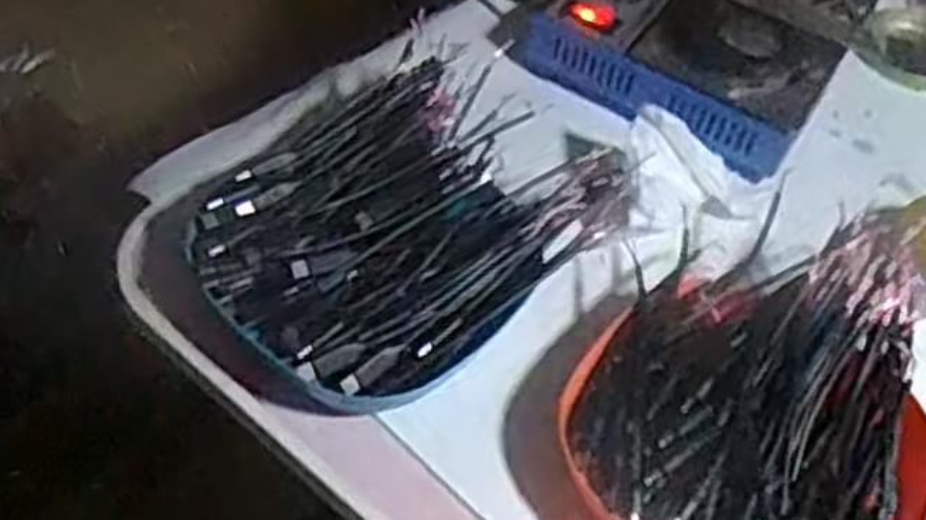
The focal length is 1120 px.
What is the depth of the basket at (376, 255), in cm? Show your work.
Edges: (259, 394), (604, 144)
Physical size ≈ 19.3 cm
Apparent size = √((604 - 259)² + (394 - 144)²) = 426 px
Distance from the camera = focal length × physical size / apparent size = 1120 × 19.3 / 426 = 50.7 cm
